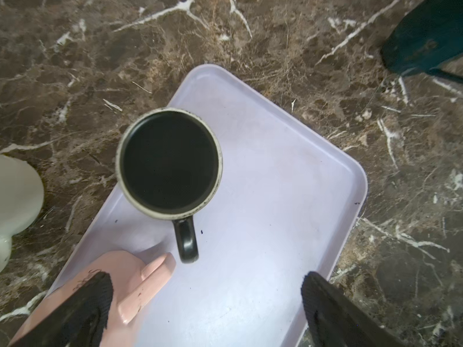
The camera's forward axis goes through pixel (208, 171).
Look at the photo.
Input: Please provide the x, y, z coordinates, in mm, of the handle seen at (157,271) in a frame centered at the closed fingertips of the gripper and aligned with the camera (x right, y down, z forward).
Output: (-43, 31, 80)
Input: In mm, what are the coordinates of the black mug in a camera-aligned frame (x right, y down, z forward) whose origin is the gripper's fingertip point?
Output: (-27, -64, 52)
